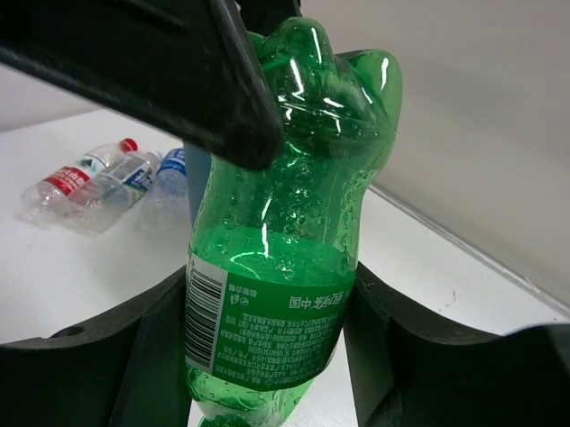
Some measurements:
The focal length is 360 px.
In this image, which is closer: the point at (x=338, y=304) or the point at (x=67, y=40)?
point at (x=67, y=40)
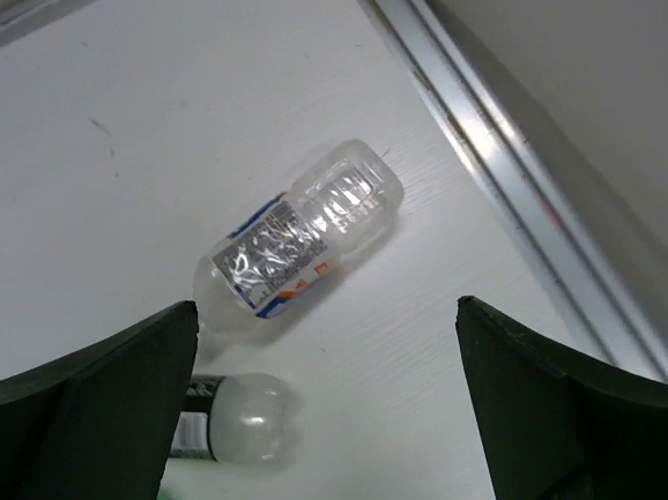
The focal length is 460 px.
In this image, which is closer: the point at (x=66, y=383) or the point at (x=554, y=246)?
point at (x=66, y=383)
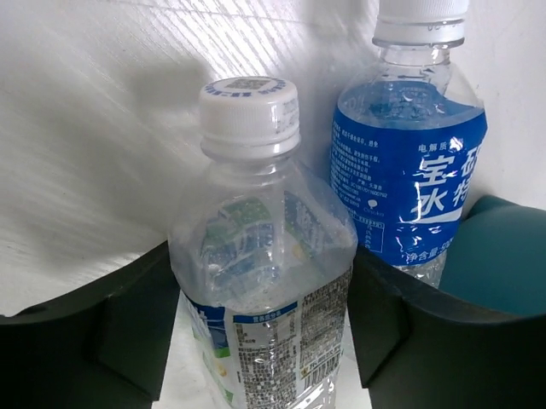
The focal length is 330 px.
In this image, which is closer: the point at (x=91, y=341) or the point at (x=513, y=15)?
point at (x=91, y=341)
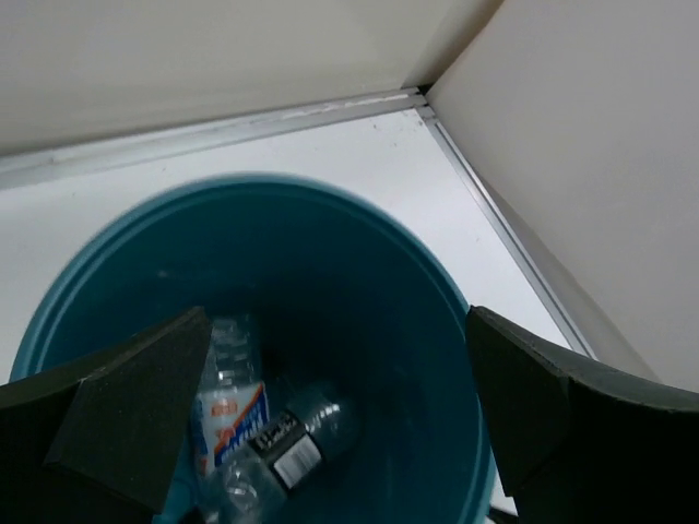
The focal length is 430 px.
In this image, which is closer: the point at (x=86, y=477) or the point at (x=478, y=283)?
point at (x=86, y=477)
